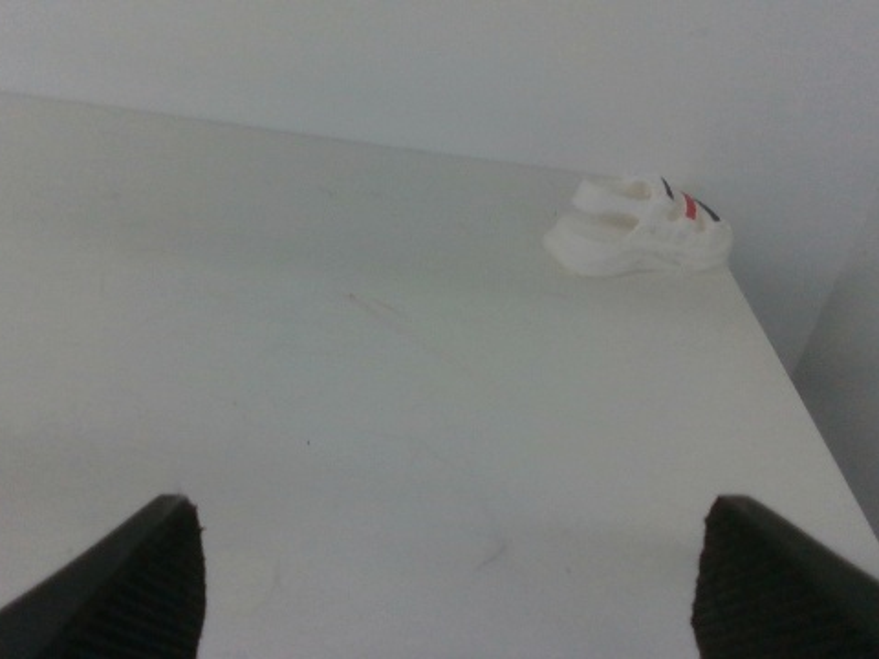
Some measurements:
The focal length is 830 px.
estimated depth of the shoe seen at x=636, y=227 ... 492 millimeters
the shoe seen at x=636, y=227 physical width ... 58 millimeters
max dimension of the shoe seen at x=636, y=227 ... 111 millimeters
